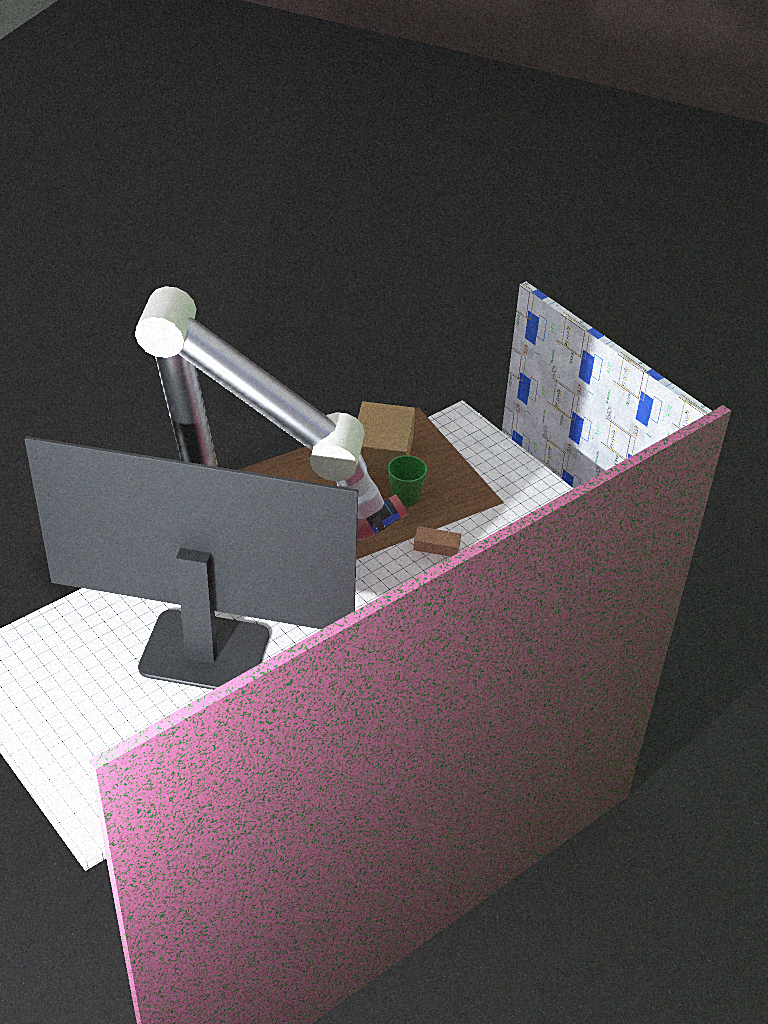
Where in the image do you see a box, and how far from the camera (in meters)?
[385,435], 3.011 meters

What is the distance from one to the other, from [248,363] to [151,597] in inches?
19.72

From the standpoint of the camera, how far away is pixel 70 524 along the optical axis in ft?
8.184

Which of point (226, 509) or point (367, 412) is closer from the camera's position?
point (226, 509)

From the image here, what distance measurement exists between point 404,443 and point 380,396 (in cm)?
148.9

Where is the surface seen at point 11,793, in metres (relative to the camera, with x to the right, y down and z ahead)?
(-0.883, 0.668, 3.352)

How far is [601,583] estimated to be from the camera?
8.654 ft

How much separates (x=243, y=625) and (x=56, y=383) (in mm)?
2003

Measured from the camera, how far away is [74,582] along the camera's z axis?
8.535 feet

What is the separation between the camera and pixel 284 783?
2313mm

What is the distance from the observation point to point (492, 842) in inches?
119.21

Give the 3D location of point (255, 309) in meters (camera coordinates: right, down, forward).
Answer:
(-0.434, -0.684, 4.775)

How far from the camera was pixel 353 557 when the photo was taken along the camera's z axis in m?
2.410

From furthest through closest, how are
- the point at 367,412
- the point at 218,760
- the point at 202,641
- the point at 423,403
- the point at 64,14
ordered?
the point at 64,14 > the point at 423,403 > the point at 367,412 > the point at 202,641 > the point at 218,760

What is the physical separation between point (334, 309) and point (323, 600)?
244.1 centimetres

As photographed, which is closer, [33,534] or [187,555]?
[187,555]

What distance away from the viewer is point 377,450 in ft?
9.791

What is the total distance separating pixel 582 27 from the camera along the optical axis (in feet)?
19.328
